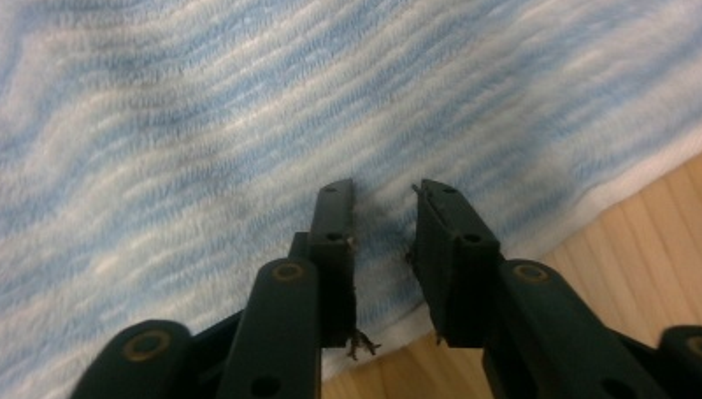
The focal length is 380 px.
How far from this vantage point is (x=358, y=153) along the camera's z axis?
12.5cm

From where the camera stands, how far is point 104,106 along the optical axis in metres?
0.123

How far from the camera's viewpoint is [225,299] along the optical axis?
0.124 m

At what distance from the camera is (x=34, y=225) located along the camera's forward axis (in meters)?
0.124

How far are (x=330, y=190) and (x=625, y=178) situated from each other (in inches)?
3.82

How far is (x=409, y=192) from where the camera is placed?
0.109 m

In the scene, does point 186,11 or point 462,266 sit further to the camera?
point 186,11

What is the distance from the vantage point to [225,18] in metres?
0.125

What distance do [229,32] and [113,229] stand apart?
0.075 m

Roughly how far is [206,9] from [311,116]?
0.164ft

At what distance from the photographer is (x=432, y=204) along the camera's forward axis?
9.0cm

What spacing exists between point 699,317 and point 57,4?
23.2 centimetres

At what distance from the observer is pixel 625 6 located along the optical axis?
0.413 feet

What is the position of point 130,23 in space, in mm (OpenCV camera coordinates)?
(-74, -59, 127)

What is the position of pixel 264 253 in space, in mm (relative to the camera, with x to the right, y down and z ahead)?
(-29, 18, 125)

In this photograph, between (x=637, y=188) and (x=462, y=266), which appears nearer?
(x=462, y=266)

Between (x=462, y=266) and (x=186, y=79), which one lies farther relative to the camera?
(x=186, y=79)

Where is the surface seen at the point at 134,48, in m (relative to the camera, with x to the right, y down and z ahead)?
(-0.073, -0.051, 0.126)

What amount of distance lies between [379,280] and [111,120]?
0.100 meters

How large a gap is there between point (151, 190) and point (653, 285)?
0.541 feet

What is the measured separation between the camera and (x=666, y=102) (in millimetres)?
122
